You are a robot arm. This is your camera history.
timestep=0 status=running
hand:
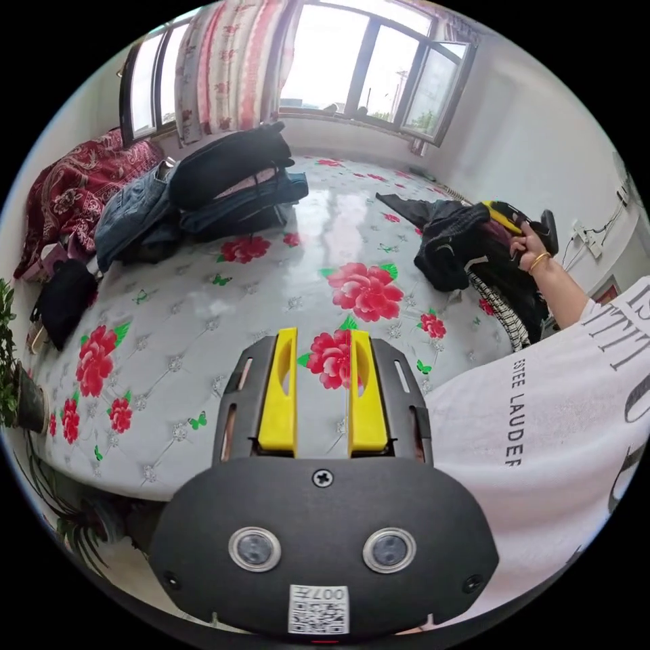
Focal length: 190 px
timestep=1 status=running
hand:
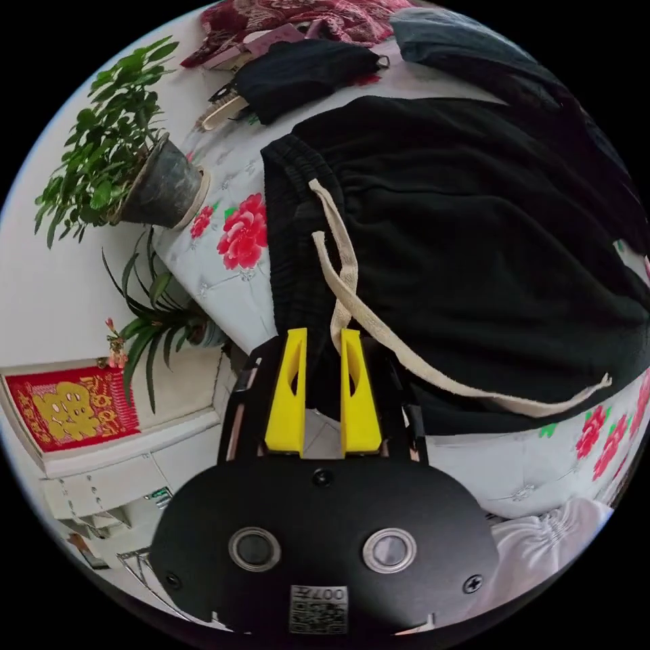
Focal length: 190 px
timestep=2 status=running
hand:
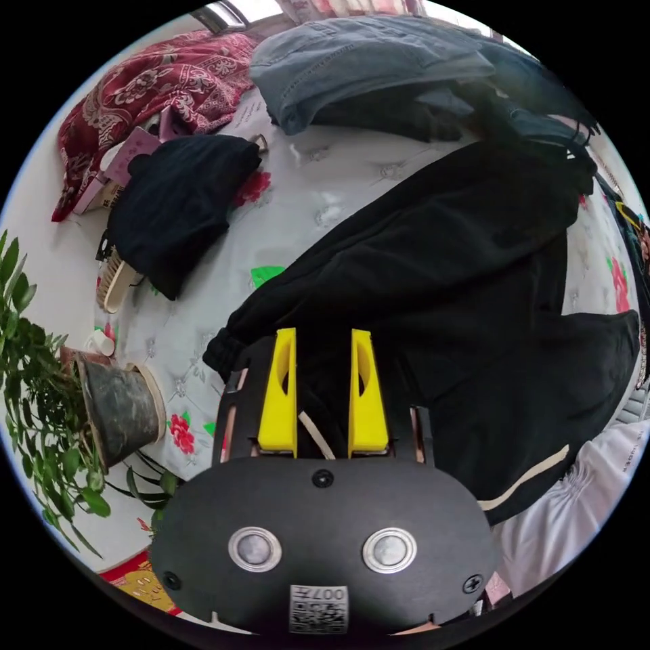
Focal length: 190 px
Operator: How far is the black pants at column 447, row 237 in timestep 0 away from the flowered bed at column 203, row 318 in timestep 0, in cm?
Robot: 71.7
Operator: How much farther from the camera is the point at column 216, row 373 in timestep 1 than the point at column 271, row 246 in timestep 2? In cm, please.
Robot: 152.7
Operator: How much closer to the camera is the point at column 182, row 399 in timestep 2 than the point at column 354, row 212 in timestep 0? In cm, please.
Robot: 43.8
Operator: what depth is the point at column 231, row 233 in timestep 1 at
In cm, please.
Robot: 27.4
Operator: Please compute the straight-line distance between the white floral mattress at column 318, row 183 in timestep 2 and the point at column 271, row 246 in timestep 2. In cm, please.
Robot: 12.1
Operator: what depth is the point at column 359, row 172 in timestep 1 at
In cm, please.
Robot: 17.4
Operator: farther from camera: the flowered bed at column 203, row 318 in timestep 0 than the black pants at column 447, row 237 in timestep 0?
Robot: No
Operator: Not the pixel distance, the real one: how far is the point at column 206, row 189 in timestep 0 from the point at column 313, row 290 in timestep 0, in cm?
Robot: 40.6
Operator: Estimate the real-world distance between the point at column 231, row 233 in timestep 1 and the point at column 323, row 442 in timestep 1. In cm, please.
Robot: 128.0
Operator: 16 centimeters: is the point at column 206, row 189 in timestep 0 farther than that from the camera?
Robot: Yes
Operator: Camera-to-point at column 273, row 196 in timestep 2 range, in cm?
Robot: 24.8
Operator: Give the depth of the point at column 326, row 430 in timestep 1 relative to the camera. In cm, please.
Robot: 115.1
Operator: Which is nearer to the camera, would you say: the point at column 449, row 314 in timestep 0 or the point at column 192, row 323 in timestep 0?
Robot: point at column 192, row 323 in timestep 0
